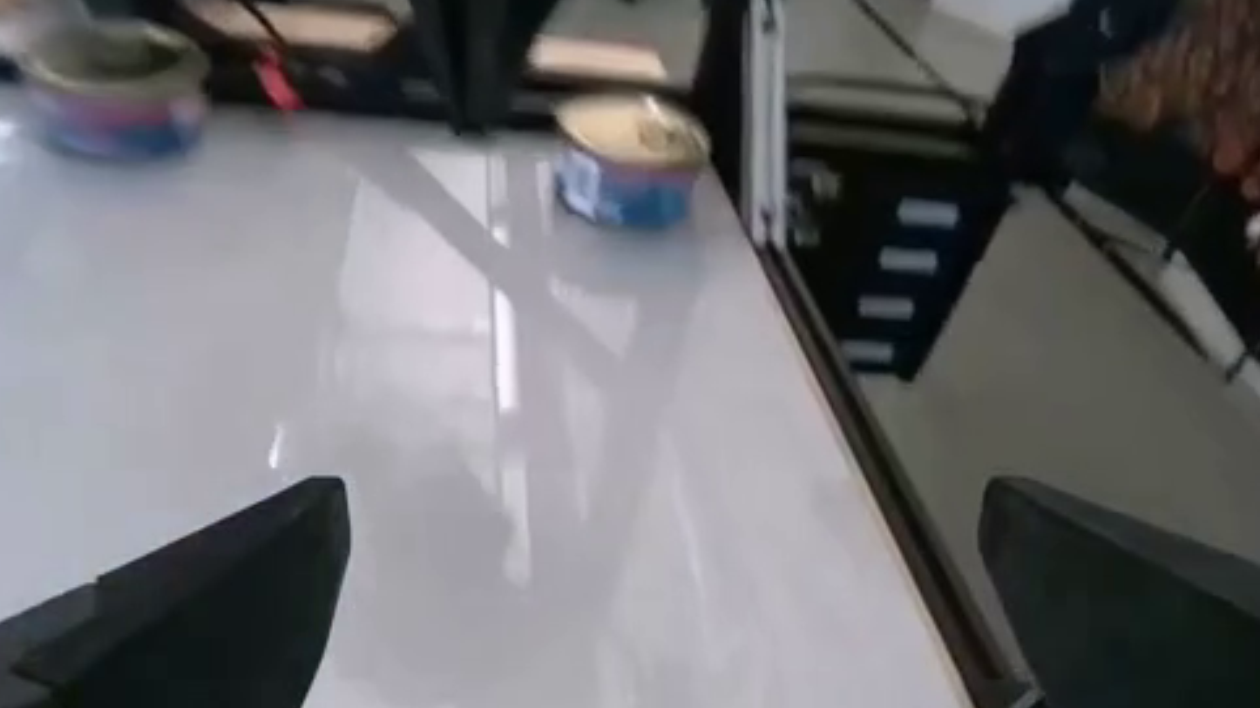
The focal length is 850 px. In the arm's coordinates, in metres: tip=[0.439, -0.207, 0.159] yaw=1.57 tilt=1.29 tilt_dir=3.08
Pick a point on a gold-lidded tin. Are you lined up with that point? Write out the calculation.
Gold-lidded tin: at (633, 155)
Where the gripper would land if it went straight down: below the image
Gap right in the image ≈ 0.031 m
Gap up in the image ≈ 0.354 m
Image right, in the arm's axes = (cos(yaw), sin(yaw)) = (cos(1.57), sin(1.57)) = (0.001, 1.000)
Image up, in the arm's axes = (-sin(yaw), cos(yaw)) = (-1.000, 0.001)
Move = gap right × image right + gap up × image up = 0.031 × (0.001, 1.000) + 0.354 × (-1.000, 0.001) = (-0.354, 0.031) m
Target = tip + move = (0.439, -0.207) + (-0.354, 0.031) = (0.085, -0.176) m
Length of the move = √((-0.354)² + 0.031²) = 0.355 m
Lined up (within 0.02 m)? 0.355 ≥ 0.02, so no
